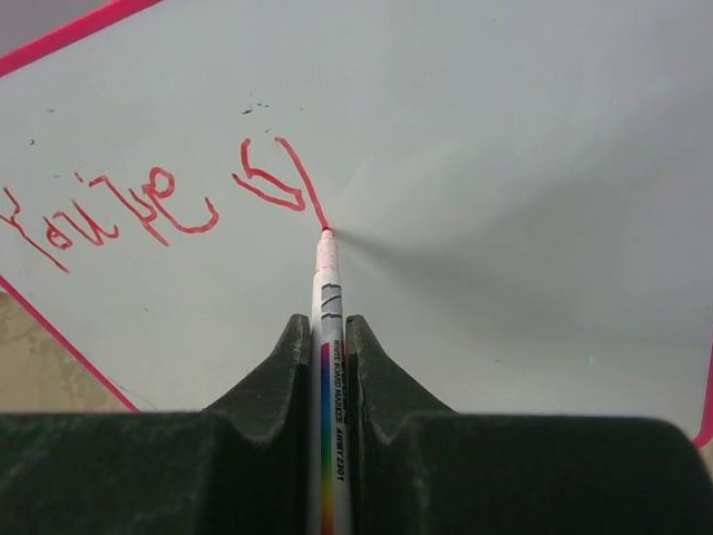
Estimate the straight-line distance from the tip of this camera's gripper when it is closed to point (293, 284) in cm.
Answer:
8.0

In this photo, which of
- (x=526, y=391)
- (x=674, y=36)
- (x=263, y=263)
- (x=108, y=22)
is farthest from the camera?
(x=526, y=391)

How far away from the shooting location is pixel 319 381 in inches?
4.63

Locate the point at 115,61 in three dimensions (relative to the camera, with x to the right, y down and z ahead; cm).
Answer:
(-8.5, -7.2, 16.6)

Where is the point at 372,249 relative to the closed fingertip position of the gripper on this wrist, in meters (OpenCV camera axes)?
(0.015, -0.036, 0.052)

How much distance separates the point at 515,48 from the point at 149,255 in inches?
7.02

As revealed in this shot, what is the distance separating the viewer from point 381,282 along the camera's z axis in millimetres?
211

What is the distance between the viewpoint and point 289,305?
232 millimetres

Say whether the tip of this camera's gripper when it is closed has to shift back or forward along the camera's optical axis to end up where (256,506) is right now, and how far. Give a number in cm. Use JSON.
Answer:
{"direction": "back", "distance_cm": 9.4}

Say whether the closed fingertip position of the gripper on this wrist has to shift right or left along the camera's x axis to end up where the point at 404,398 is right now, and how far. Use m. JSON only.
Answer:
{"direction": "right", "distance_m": 0.017}

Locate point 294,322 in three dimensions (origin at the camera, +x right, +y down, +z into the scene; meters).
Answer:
(-0.019, 0.017, 0.149)

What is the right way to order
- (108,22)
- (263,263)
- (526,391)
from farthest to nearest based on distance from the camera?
(526,391) → (263,263) → (108,22)

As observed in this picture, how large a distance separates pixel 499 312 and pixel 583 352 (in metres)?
0.043

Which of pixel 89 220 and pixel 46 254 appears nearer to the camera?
pixel 89 220

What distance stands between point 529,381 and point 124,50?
0.221 meters

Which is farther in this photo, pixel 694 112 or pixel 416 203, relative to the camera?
pixel 416 203

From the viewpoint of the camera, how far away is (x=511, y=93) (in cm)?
15.0

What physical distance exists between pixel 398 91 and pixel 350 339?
0.265 feet

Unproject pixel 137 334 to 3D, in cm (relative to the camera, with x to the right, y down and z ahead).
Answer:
(-12.7, 3.9, 27.3)

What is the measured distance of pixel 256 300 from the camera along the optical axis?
233 mm

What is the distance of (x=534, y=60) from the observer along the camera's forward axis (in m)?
0.143

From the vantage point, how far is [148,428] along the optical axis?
0.108 feet

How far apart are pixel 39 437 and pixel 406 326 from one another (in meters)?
0.200

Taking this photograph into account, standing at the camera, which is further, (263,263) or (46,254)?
(46,254)

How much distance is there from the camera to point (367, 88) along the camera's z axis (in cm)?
15.7

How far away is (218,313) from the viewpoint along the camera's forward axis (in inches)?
9.68

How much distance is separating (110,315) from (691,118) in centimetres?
27.5
